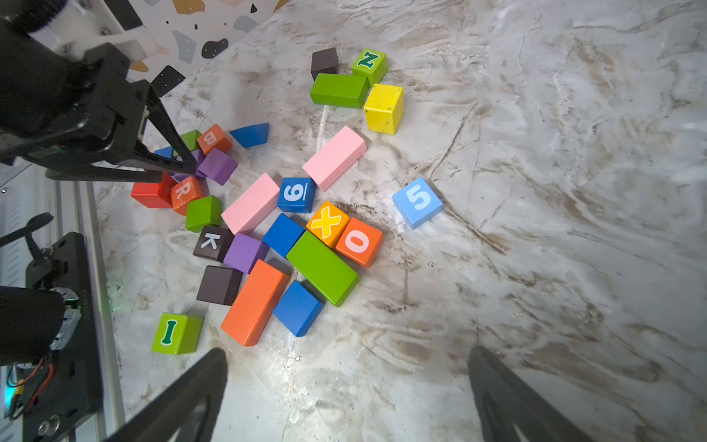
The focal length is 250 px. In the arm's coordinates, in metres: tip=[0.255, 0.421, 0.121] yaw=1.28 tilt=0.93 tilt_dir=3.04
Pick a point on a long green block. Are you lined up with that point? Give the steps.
Long green block: pixel (313, 258)
Spot straight below the gripper: (382, 353)
Gap right in the picture ≈ -0.052 m
Gap up in the picture ≈ 0.065 m
Picture right, in the arm's axes = (cos(yaw), sin(yaw)) = (cos(1.28), sin(1.28)) = (0.287, 0.958)
Picture up, in the arm's axes = (-sin(yaw), cos(yaw)) = (-0.958, 0.287)
Move = gap right × picture right + gap up × picture up = -0.052 × (0.287, 0.958) + 0.065 × (-0.958, 0.287) = (-0.077, -0.031) m
Goal = tip + move = (0.255, 0.421) + (-0.077, -0.031) = (0.178, 0.390) m
Length of the move = √((-0.077)² + (-0.031)²) = 0.083 m
Lined up (within 0.02 m)? 0.083 ≥ 0.02, so no
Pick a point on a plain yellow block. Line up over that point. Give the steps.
Plain yellow block: pixel (384, 106)
Spot straight below the gripper: (382, 353)
Gap right in the picture ≈ 0.017 m
Gap up in the picture ≈ 0.188 m
Picture right, in the arm's axes = (cos(yaw), sin(yaw)) = (cos(1.28), sin(1.28)) = (0.287, 0.958)
Picture up, in the arm's axes = (-sin(yaw), cos(yaw)) = (-0.958, 0.287)
Move = gap right × picture right + gap up × picture up = 0.017 × (0.287, 0.958) + 0.188 × (-0.958, 0.287) = (-0.175, 0.070) m
Goal = tip + move = (0.255, 0.421) + (-0.175, 0.070) = (0.080, 0.491) m
Length of the move = √((-0.175)² + 0.070²) = 0.188 m
Lined up already (within 0.02 m)? 0.188 ≥ 0.02, so no
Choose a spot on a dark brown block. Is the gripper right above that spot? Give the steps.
Dark brown block: pixel (325, 59)
Spot straight below the gripper: (382, 353)
Gap right in the picture ≈ -0.048 m
Gap up in the picture ≈ 0.285 m
Picture right, in the arm's axes = (cos(yaw), sin(yaw)) = (cos(1.28), sin(1.28)) = (0.287, 0.958)
Picture up, in the arm's axes = (-sin(yaw), cos(yaw)) = (-0.958, 0.287)
Move = gap right × picture right + gap up × picture up = -0.048 × (0.287, 0.958) + 0.285 × (-0.958, 0.287) = (-0.287, 0.036) m
Goal = tip + move = (0.255, 0.421) + (-0.287, 0.036) = (-0.032, 0.457) m
Length of the move = √((-0.287)² + 0.036²) = 0.289 m
Lined up (within 0.02 m)? 0.289 ≥ 0.02, so no
